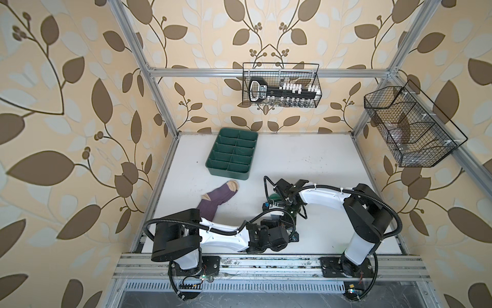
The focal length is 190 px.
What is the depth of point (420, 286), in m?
0.713
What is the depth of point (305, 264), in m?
0.759
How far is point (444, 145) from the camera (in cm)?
64.5
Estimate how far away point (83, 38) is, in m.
0.610
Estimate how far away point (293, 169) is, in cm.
105.9
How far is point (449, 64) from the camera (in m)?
0.667
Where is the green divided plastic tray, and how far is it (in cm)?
(231, 154), 103.8 cm
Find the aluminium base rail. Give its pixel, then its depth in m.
(132, 274), 0.736 m
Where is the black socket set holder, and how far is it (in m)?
(286, 94), 0.847 m
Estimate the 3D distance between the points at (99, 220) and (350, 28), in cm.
122.8
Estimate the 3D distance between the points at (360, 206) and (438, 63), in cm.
66.7
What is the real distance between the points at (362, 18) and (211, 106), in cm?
82.2
